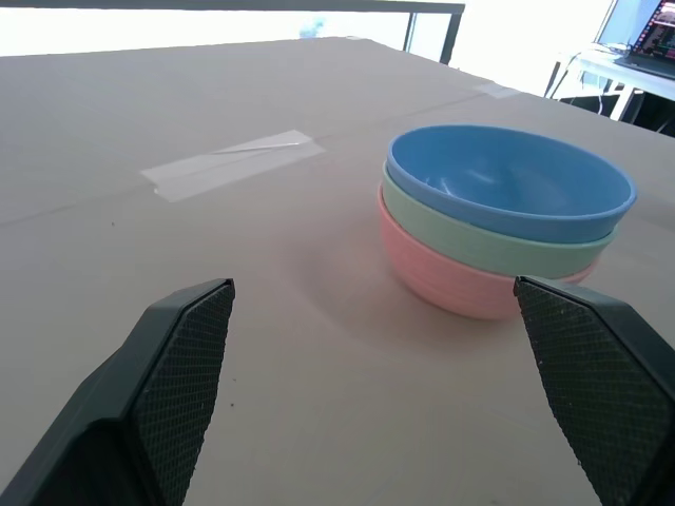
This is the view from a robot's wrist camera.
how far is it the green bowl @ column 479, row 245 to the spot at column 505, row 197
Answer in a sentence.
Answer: That's roughly 105 millimetres.
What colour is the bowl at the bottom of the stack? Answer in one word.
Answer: Pink
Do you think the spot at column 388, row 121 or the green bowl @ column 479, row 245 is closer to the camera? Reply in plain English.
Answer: The green bowl @ column 479, row 245, by the look of it.
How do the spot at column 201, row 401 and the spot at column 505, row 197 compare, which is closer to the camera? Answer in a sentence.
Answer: It's the spot at column 201, row 401.
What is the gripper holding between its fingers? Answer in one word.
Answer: Nothing
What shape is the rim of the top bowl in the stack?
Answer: The rim of the top bowl is round.
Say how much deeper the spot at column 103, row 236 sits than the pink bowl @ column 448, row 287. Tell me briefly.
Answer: 63 millimetres more distance.
